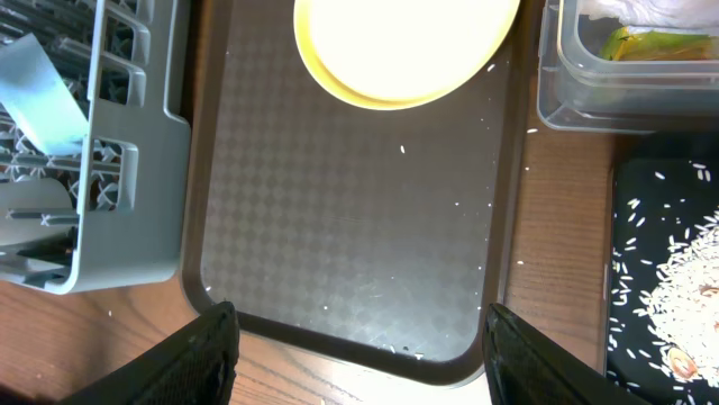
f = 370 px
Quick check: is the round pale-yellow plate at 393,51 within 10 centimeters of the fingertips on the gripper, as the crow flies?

no

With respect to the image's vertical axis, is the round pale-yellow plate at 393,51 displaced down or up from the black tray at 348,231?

up

